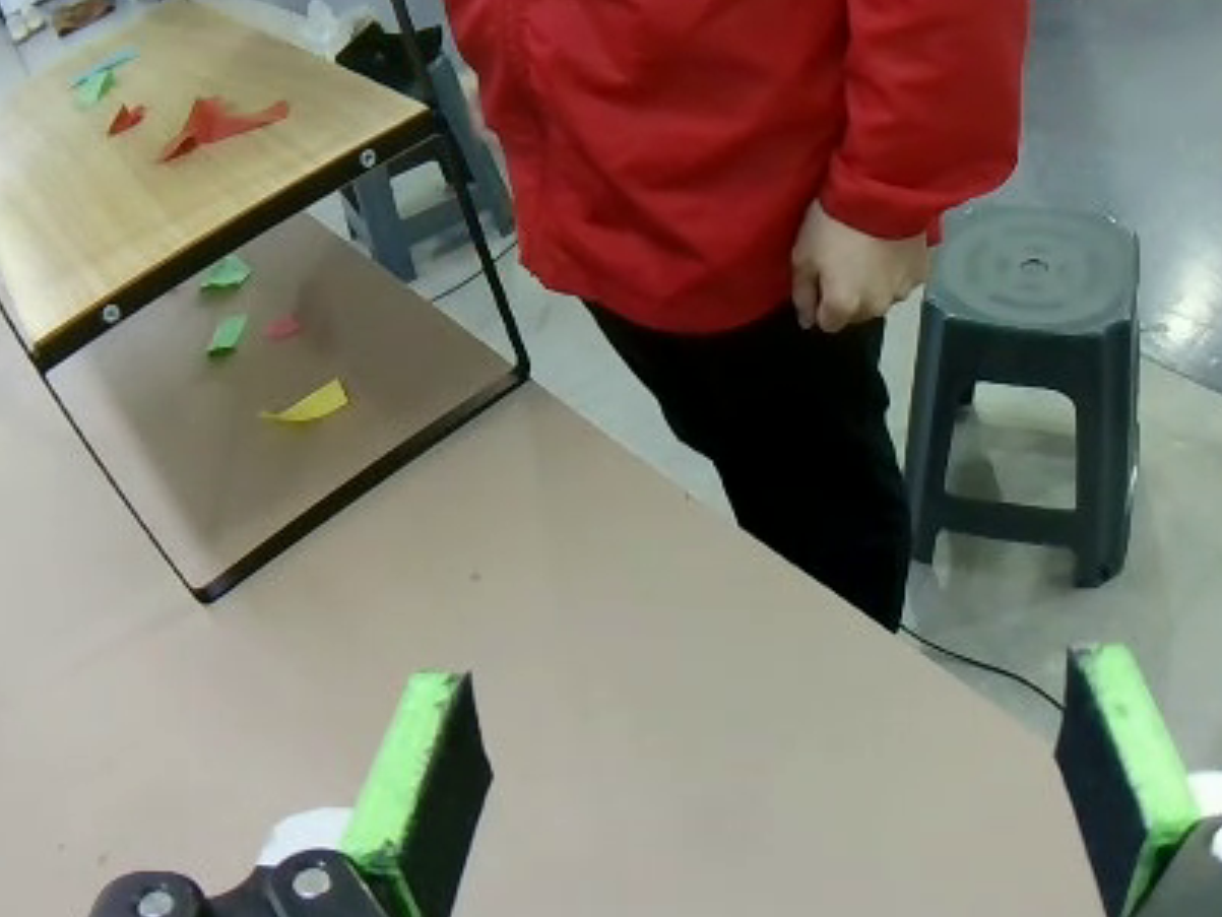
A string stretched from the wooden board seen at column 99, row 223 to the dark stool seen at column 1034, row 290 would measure 106.9 centimetres.
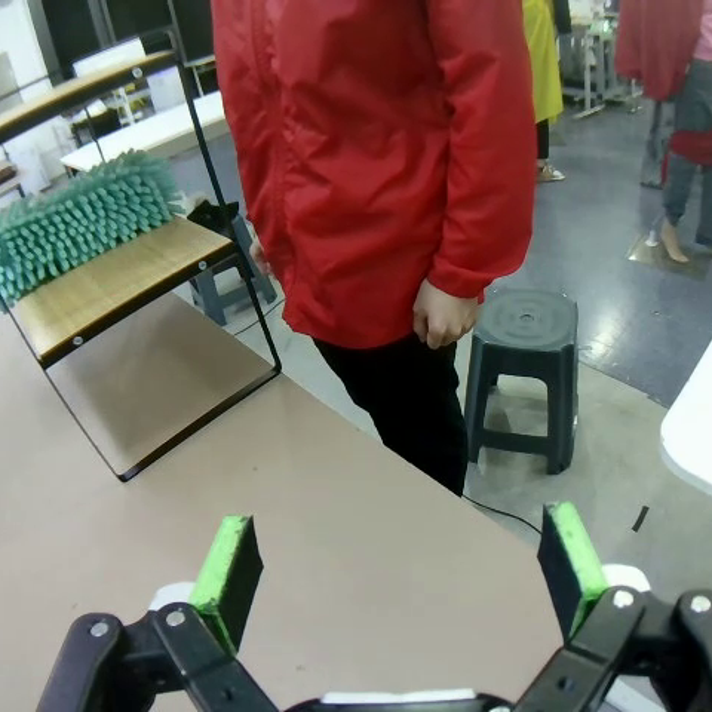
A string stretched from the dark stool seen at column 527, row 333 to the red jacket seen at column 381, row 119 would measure 83.9 centimetres.
